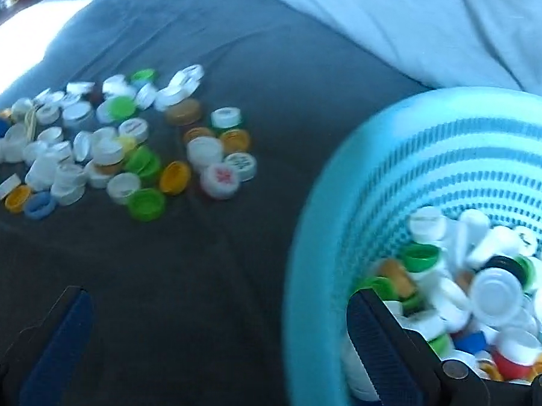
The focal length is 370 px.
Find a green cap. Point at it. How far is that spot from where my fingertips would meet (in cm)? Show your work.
Where the fingertips would meet: pixel (219, 293), depth ≈ 12.9 cm
Green cap: pixel (146, 205), depth ≈ 31.3 cm
Forward = object depth - fingertip depth = 31.3 - 12.9 = 18.4 cm
Right of the fingertips ≈ -6.1 cm
Down from the fingertips ≈ -2.4 cm
Total distance = √(forward² + right² + down²) = √(18.4² + (-6.1)² + (-2.4)²) = 19.5 cm
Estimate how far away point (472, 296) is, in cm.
19.9
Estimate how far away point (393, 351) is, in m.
0.076
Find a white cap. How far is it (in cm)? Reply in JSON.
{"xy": [126, 183], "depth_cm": 32.6}
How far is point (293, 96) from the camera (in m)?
0.420
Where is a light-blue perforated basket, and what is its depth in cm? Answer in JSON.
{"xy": [524, 159], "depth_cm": 23.5}
